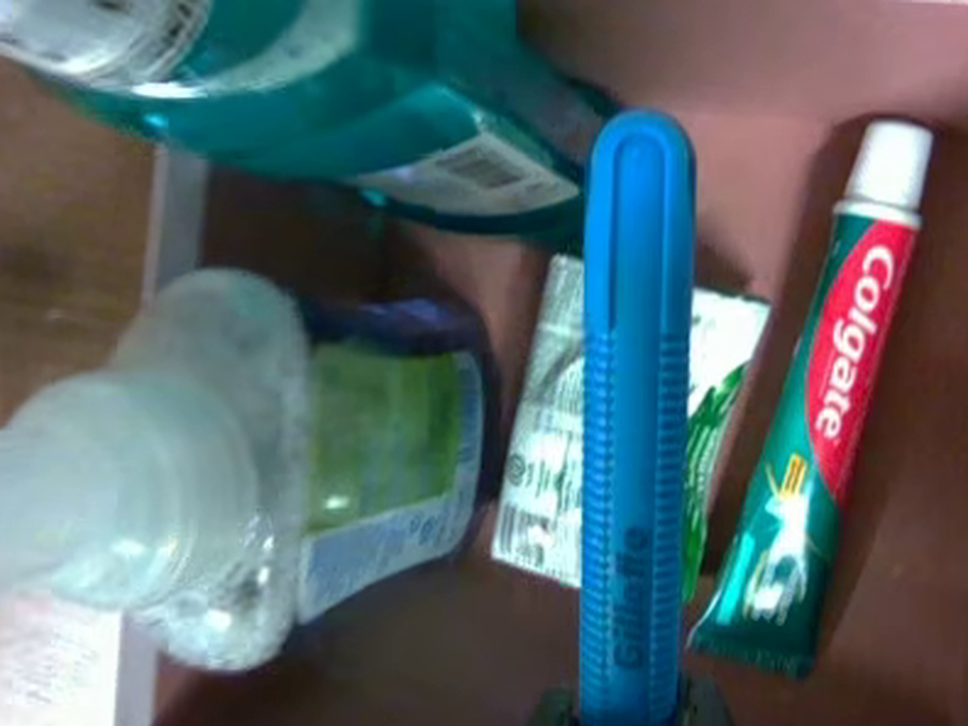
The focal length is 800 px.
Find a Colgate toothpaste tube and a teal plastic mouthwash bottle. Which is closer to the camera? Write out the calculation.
Colgate toothpaste tube: pixel (763, 612), depth ≈ 21.0 cm
Teal plastic mouthwash bottle: pixel (385, 96), depth ≈ 11.4 cm
Depths: 11.4 < 21.0
Closer to the camera: teal plastic mouthwash bottle
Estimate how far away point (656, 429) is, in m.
0.076
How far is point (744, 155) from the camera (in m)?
0.216
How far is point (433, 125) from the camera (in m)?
0.125
